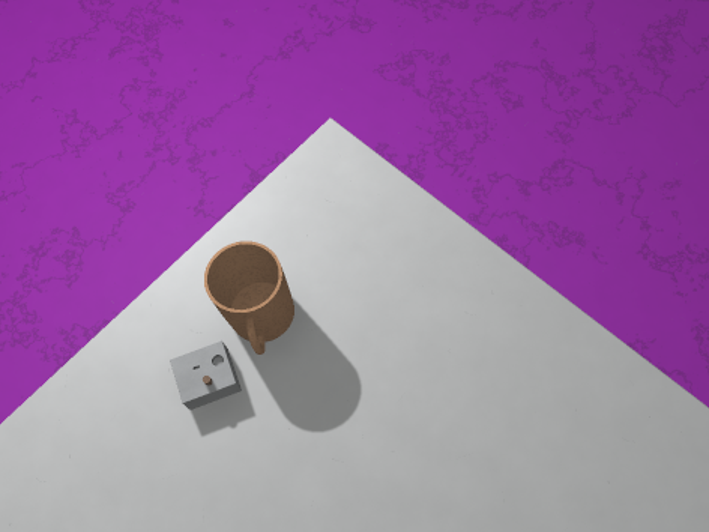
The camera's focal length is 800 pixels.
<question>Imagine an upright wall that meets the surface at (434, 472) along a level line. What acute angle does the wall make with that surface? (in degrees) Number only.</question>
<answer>90</answer>
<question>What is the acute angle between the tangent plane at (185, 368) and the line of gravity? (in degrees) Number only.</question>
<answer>89</answer>
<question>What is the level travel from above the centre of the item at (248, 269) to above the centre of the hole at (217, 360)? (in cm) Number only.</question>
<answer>10</answer>
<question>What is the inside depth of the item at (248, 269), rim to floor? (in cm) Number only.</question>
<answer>12</answer>
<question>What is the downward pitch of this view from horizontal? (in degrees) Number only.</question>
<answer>66</answer>
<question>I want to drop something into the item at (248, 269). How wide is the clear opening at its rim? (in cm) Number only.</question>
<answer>9</answer>
